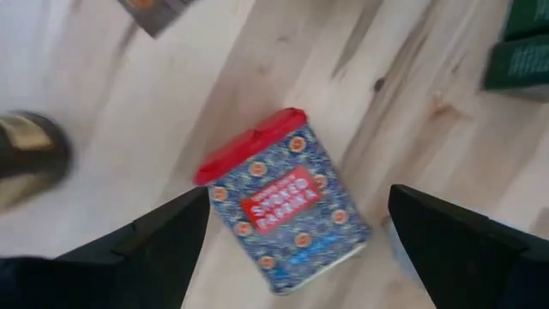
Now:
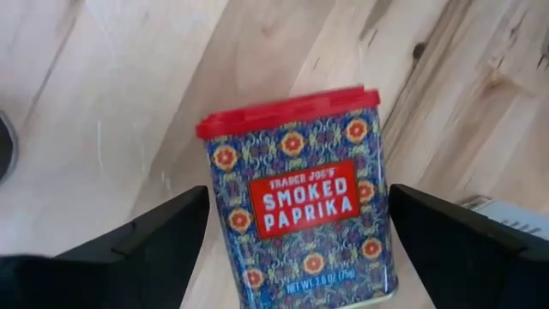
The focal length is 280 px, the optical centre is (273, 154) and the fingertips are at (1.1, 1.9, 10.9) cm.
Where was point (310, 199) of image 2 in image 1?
[284, 199]
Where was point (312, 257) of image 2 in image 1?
[301, 236]
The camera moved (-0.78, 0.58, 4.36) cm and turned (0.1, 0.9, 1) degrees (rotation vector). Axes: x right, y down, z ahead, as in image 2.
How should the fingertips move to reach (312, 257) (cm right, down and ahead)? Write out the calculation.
Same point in image 1: (301, 236)
Lens distortion: small
Without the rotation = (301, 236) rotated by (-0.1, -0.9, -1) degrees = (298, 236)
Shift in y = 236 - 257 = -21 px
Pixels from centre = 236 - 154 = 82 px
Depth = (focal length * move down - pixels from centre * move ahead) / shift = (280 * 0.58 - 82 * 4.36) / (-21) = (162.4 - 357.52) / (-21) = -195.12 / (-21) = 9.3 cm
Right of the camera = (x - centre x) * depth / focal length = (312 - 273) * 9.3 / 280 = 1.3 cm
Down from the camera = (y - centre y) * depth / focal length = (257 - 154) * 9.3 / 280 = 3.4 cm
From the fingertips = (right, down, depth) - fingertips = (1.3, 3.4, 9.3) - (1.1, 1.9, 10.9) = (0.2, 1.5, -1.6) cm
If I closed now, would that point be between the fingertips? yes
